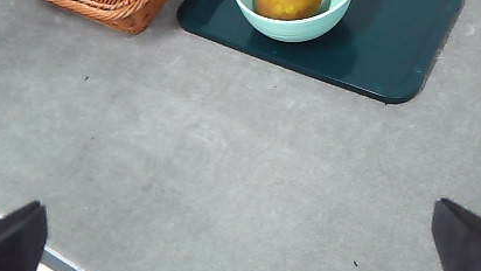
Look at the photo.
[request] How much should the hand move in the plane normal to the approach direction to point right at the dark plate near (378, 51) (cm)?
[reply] Right 13.4 cm, down 7.7 cm.
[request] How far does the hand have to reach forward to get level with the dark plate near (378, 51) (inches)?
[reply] 15.0 in.
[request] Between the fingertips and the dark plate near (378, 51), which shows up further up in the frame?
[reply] The dark plate near (378, 51).
